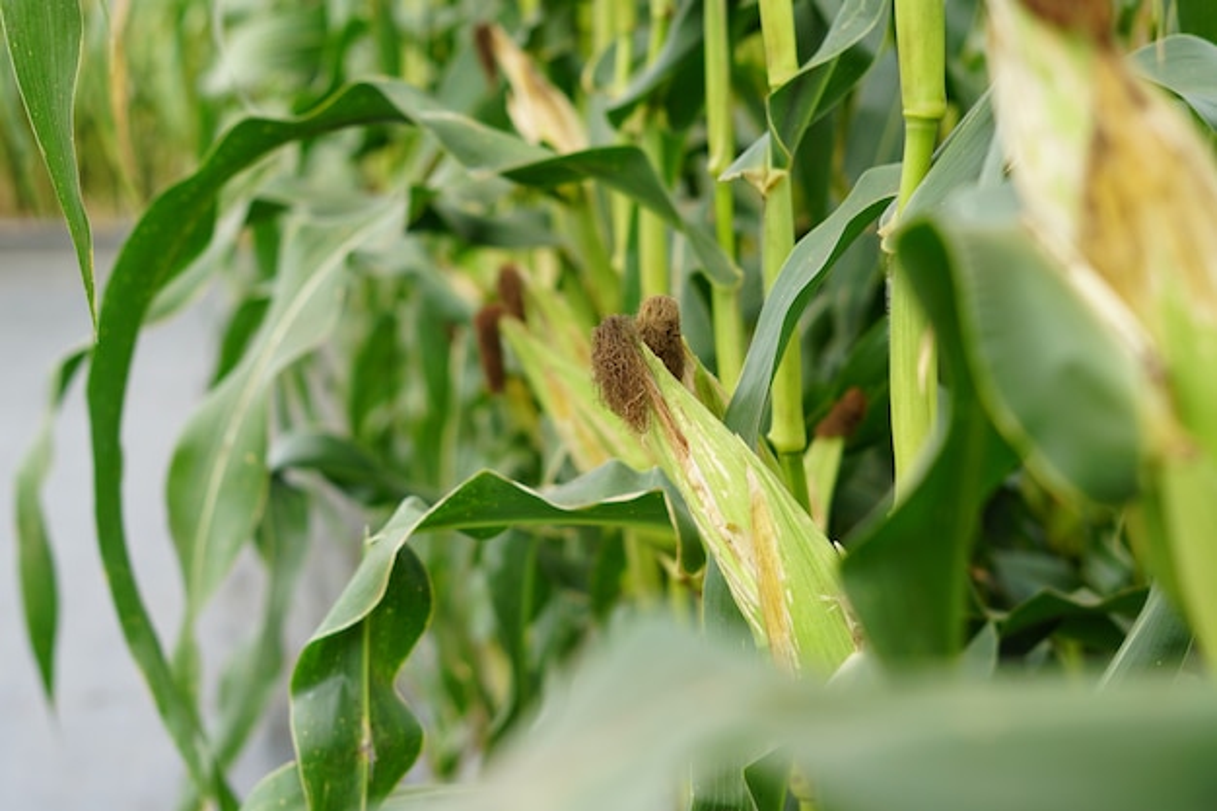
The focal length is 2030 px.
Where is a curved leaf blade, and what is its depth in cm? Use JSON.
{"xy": [245, 405], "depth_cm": 151.2}
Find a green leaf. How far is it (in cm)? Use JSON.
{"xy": [158, 269], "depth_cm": 138.3}
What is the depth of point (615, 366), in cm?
102.4
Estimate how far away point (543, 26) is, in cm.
187.5
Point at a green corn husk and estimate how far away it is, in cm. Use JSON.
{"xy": [733, 506], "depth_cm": 102.0}
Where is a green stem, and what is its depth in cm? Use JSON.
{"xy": [794, 354], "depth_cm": 117.9}
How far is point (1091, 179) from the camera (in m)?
0.75
